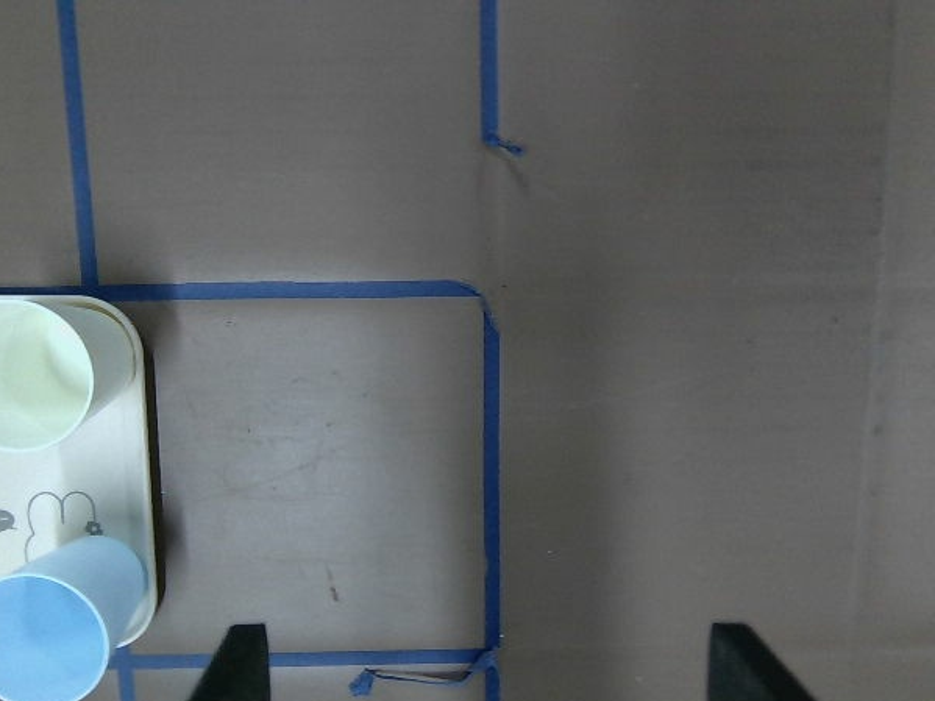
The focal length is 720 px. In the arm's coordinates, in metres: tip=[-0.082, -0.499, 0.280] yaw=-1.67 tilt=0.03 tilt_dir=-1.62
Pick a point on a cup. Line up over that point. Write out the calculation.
Cup: pixel (41, 633)
Where the gripper would land: (449, 417)
Gap right in the image: about -0.246 m
Gap up in the image: about -0.117 m
Image right, in the arm's axes = (cos(yaw), sin(yaw)) = (cos(-1.67), sin(-1.67)) = (-0.099, -0.995)
Image up, in the arm's axes = (-sin(yaw), cos(yaw)) = (0.995, -0.099)
Move = gap right * image right + gap up * image up = -0.246 * (-0.099, -0.995) + (-0.117) * (0.995, -0.099) = (-0.092, 0.256) m
Target = tip + move = (-0.082, -0.499) + (-0.092, 0.256) = (-0.174, -0.243) m
Length of the move = sqrt((-0.092)^2 + 0.256^2) = 0.272 m
Lined up already (within 0.02 m)? 0.272 >= 0.02, so no
